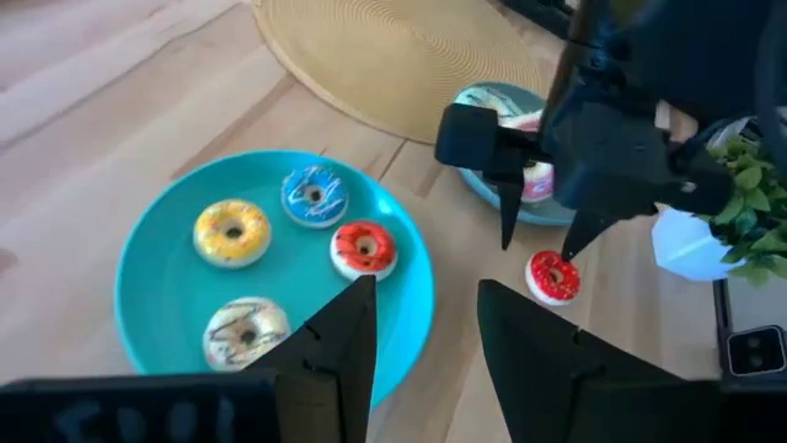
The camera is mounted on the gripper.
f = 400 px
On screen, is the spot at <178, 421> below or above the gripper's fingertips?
below
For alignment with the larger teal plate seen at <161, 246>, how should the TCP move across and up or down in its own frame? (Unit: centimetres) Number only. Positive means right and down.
(-16.6, 4.7)
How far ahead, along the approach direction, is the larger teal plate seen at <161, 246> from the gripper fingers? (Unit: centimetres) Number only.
14.4
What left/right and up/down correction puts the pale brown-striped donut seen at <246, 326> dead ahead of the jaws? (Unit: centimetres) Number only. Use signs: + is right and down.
(-10.6, 9.1)
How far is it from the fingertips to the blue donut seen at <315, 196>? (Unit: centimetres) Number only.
21.7
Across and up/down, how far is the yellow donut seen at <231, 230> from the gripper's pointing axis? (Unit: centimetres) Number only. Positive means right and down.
(-12.6, 4.3)
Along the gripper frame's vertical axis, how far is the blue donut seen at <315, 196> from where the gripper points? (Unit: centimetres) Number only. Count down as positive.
2.9
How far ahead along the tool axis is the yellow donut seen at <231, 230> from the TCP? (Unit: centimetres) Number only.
16.4
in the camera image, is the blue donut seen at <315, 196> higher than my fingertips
yes
